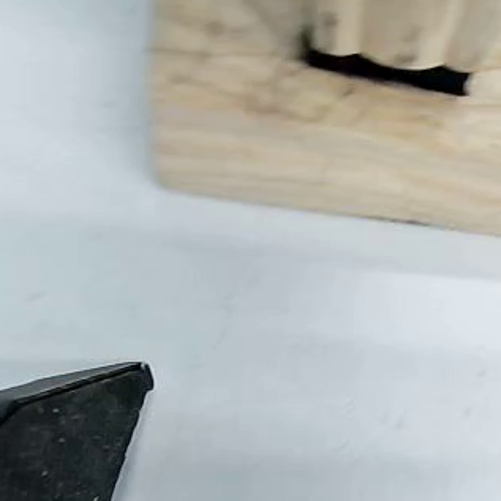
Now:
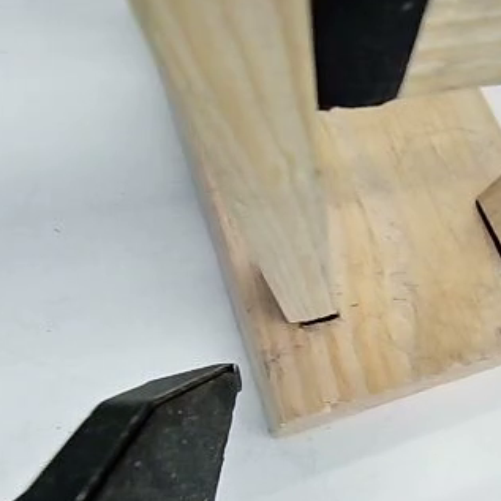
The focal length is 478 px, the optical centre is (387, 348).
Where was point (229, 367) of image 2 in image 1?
on the gripper
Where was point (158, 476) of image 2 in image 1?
on the gripper
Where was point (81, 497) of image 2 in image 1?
on the gripper
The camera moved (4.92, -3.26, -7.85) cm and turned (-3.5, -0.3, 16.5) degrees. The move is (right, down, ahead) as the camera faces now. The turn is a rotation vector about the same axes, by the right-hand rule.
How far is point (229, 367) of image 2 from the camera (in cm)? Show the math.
Match in image 1: it moves with the camera, so can't triangulate
Estimated depth ≈ 10.1 cm
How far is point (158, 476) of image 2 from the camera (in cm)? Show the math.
Match in image 1: it moves with the camera, so can't triangulate
Estimated depth ≈ 7.0 cm
